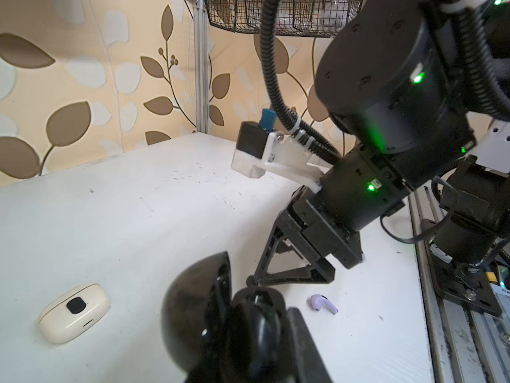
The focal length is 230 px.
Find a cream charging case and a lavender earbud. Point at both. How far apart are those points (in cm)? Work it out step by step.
Cream charging case: at (72, 314), depth: about 21.6 cm
Lavender earbud: at (317, 299), depth: about 27.1 cm
Gap in the image plane: about 24.7 cm
Depth gap = 27.1 - 21.6 = 5.5 cm
Distance = sqrt(gap in the image plane^2 + depth gap^2) = sqrt(24.7^2 + 5.5^2) = 25.3 cm
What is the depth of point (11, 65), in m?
0.42
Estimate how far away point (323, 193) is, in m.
0.20
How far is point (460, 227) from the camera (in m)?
0.33
